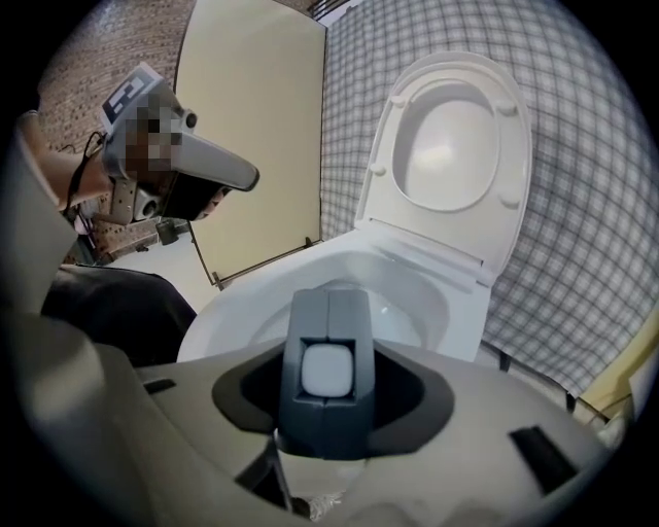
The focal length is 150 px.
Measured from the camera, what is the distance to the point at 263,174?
0.790 meters

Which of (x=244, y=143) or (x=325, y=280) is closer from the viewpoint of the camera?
(x=325, y=280)

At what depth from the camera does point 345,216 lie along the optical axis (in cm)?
94.3

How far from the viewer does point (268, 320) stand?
0.255 m

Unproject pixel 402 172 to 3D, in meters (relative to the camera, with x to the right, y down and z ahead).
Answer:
(0.184, -0.234, 0.352)

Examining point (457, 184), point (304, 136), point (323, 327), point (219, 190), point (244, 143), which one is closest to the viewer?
point (323, 327)

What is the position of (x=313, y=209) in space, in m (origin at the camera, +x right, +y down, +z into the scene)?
(-0.139, -0.397, 1.140)

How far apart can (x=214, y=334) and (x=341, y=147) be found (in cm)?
102.0

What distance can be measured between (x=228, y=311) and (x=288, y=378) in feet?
0.635

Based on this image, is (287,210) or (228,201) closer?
(228,201)

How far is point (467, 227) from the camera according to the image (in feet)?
0.826

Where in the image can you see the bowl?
(396, 294)

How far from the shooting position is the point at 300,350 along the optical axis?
0.073m

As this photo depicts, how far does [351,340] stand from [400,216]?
36.1 centimetres

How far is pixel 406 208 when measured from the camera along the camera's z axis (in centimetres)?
34.3

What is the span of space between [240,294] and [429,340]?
31.1 cm

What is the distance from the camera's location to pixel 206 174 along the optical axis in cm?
9.2

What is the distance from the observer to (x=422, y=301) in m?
0.285
